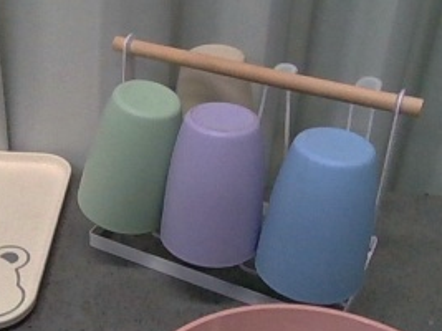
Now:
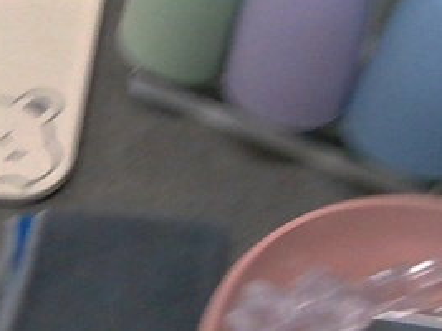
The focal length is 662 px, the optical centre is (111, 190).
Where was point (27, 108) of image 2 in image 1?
[0, 258]
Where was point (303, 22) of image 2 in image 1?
[212, 180]
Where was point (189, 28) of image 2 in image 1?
[130, 189]
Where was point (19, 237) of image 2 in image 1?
out of view
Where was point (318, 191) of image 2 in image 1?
hidden
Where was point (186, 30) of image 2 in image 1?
[128, 190]
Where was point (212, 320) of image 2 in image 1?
out of view
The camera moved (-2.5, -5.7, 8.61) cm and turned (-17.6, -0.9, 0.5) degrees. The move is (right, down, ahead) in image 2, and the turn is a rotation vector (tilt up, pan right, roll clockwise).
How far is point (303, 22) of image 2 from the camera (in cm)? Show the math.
In image 1: (212, 180)
Lens distortion: small
Without the rotation = (212, 180) rotated by (17.6, 0.9, -0.5) degrees = (228, -32)
Shift in x = 228 − 303 = -75 px
Pixels from centre = 228 − 111 = 117 px
Depth = (focal length × move right − pixels from centre × move ahead) / shift = (662 × (-2.5) − 117 × 8.61) / (-75) = (-1655 − 1007.37) / (-75) = -2662.37 / (-75) = 35.5 cm
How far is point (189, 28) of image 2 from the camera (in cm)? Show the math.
In image 1: (130, 189)
Lens distortion: small
Without the rotation = (130, 189) rotated by (17.6, 0.9, -0.5) degrees = (141, -21)
Shift in y = -21 − 28 = -49 px
Pixels from centre = -21 − 190 = -211 px
Depth = (focal length × move down − pixels from centre × move ahead) / shift = (662 × (-5.7) − (-211) × 8.61) / (-49) = (-3773.4 − (-1816.71)) / (-49) = -1956.69 / (-49) = 39.9 cm
